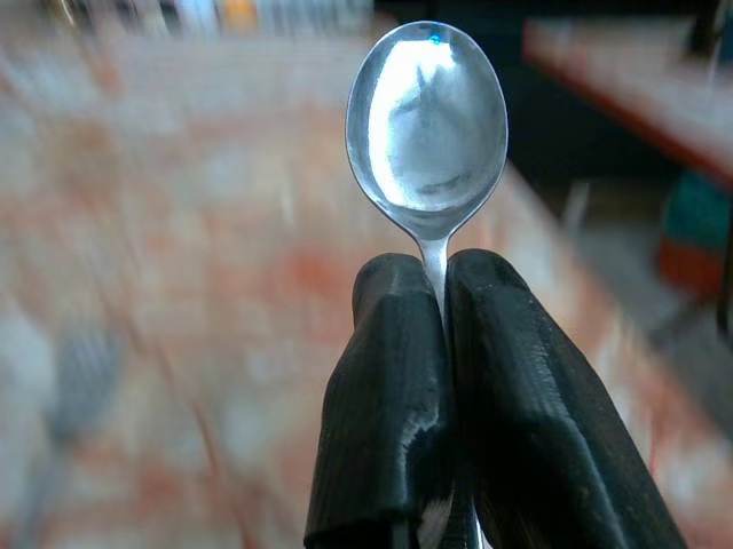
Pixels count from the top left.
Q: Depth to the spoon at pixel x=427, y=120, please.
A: 0.117 meters.
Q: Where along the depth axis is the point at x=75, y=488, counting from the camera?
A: 0.163 meters.
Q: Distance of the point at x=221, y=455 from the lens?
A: 0.173 meters.
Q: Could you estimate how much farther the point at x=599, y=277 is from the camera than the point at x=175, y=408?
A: 0.071 meters.
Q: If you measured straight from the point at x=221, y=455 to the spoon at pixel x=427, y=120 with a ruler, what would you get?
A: 0.140 meters.
